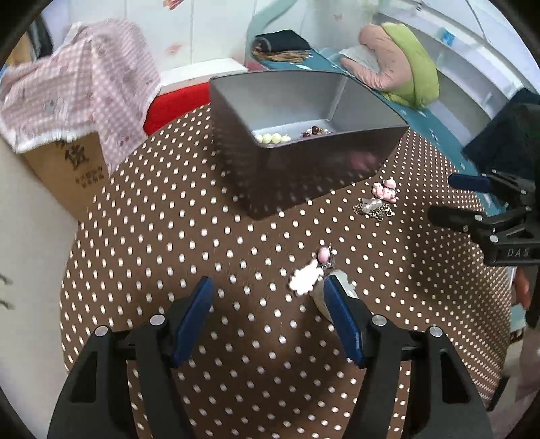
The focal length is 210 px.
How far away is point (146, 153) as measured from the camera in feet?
0.560

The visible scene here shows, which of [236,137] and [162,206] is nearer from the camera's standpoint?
[236,137]

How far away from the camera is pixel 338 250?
15.0 cm

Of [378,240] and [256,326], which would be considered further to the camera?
[378,240]

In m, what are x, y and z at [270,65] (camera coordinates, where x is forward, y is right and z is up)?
(0.984, -0.004, 0.972)

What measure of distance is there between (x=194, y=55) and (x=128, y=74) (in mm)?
685

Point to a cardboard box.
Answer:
[71,169]

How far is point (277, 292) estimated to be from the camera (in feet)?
0.428

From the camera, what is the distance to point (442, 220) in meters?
0.128

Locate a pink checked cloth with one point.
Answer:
(84,84)

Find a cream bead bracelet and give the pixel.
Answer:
(272, 137)

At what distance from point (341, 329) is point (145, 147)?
0.223 metres

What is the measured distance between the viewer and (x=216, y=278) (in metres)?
0.129

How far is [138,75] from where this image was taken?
0.625m

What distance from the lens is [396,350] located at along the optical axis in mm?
53

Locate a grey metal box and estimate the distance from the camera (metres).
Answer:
[304,169], 0.121 metres

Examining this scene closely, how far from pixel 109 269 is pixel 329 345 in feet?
0.538

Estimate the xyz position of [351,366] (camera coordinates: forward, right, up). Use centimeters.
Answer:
(11.0, 5.4, -9.5)

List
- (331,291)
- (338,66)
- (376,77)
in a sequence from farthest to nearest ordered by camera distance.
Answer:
(338,66), (376,77), (331,291)

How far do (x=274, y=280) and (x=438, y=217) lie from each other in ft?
0.465

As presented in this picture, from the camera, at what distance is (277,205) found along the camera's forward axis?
146mm
